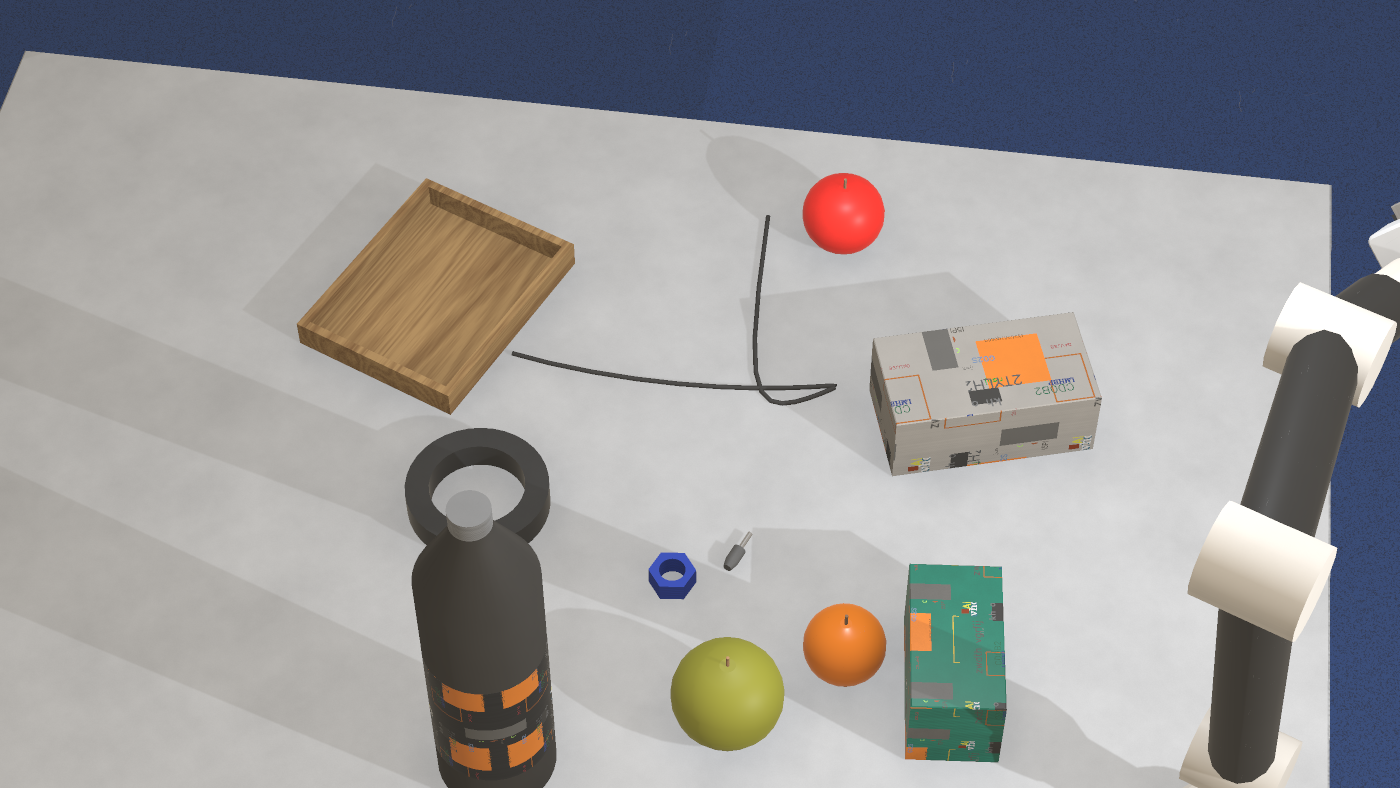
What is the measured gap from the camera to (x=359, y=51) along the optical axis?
11.026 feet

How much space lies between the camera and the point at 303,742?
2.047 metres

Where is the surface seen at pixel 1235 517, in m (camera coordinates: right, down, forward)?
(0.302, 0.070, 1.553)

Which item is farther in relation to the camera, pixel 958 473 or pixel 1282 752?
pixel 958 473

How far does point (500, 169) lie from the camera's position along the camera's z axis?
241.0cm

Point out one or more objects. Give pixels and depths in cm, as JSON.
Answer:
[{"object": "plug", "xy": [736, 554], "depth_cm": 214.0}]

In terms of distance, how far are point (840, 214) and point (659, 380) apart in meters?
0.209

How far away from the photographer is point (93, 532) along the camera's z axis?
216.7 centimetres

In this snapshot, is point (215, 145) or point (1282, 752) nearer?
point (1282, 752)

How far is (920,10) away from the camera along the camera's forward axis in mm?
3403

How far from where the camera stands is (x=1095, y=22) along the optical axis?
338.9 cm

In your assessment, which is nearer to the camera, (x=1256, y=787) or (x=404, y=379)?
(x=1256, y=787)

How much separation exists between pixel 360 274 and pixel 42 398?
0.281m

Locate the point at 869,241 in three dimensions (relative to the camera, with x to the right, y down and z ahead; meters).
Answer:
(0.143, -0.129, 2.320)

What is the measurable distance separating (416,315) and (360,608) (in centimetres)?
29.4

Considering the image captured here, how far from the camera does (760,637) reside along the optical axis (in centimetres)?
210.4

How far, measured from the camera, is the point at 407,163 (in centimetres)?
241.5

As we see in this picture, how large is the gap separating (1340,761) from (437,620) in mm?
1230
